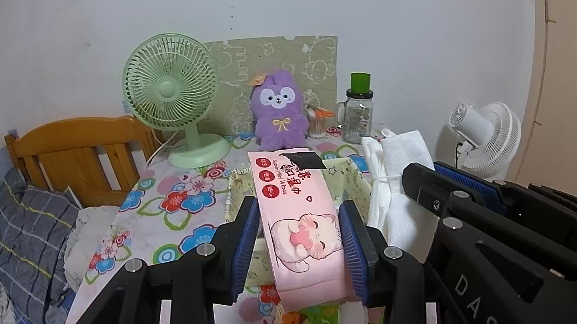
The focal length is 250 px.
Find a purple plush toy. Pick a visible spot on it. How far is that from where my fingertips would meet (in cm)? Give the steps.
Where the fingertips would meet: pixel (296, 204), depth ~ 13.1 cm
Purple plush toy: pixel (278, 100), depth ~ 62.2 cm
Forward = object depth - fingertip depth = 62.2 - 13.1 = 49.1 cm
Right of the fingertips ~ -4.9 cm
Down from the fingertips ~ -13.6 cm
Total distance = sqrt(forward**2 + right**2 + down**2) = sqrt(49.1**2 + (-4.9)**2 + (-13.6)**2) = 51.2 cm
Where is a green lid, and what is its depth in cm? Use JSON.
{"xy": [360, 80], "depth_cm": 59.3}
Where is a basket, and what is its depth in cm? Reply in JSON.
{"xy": [346, 183], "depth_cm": 39.3}
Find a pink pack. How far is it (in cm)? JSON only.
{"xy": [298, 210], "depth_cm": 11.5}
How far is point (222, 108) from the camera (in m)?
0.705
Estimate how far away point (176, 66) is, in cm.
43.1
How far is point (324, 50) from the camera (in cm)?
67.8
